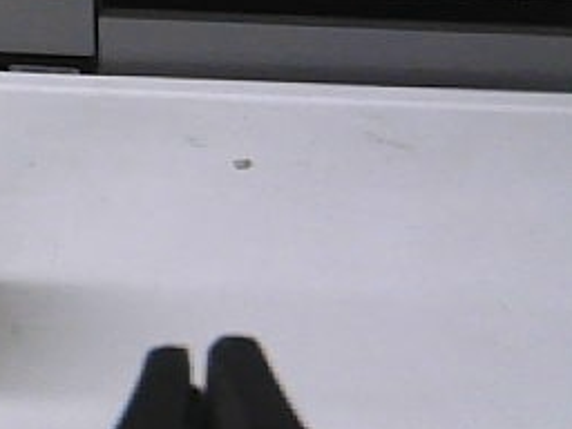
Prompt: distance from camera to point [499, 369]?
Response: 15.8 inches.

Prompt: Camera-to-point [124, 144] range?
Response: 20.6 inches.

Prompt: Tell me how far into the scene point [14, 220] sits, measured from the camera.
Response: 18.3 inches.

Prompt: which one is more distant point [318, 101] or point [519, 204]
Response: Point [318, 101].

Prompt: I want to know how far point [430, 271] is from the camera.
Response: 17.8 inches.

